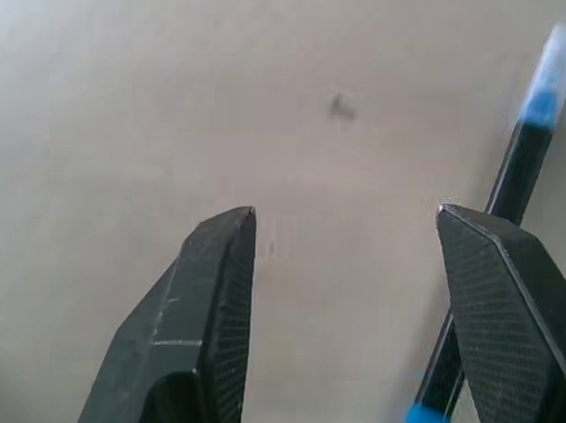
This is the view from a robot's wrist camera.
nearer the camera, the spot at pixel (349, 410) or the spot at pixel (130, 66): the spot at pixel (349, 410)
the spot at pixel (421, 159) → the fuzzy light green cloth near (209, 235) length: no fuzzy light green cloth in this image
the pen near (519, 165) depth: 128 millimetres
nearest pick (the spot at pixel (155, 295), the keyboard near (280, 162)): not in the image
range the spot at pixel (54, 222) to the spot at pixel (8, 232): 14 millimetres
